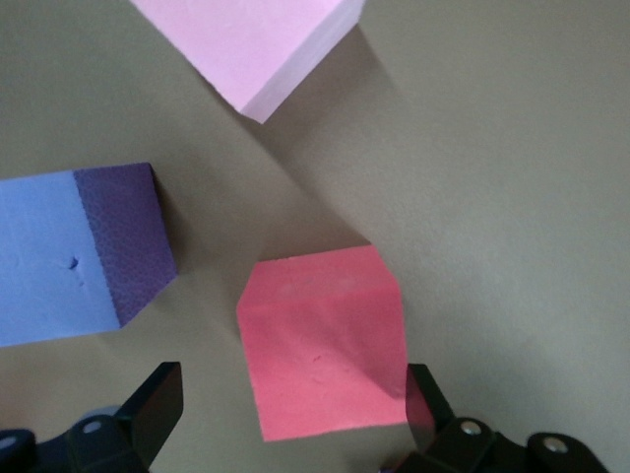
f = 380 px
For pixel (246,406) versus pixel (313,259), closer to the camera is pixel (313,259).
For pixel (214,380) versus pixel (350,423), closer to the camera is pixel (350,423).
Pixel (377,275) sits 5.8 inches from the camera.
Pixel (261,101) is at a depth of 5.2 inches.
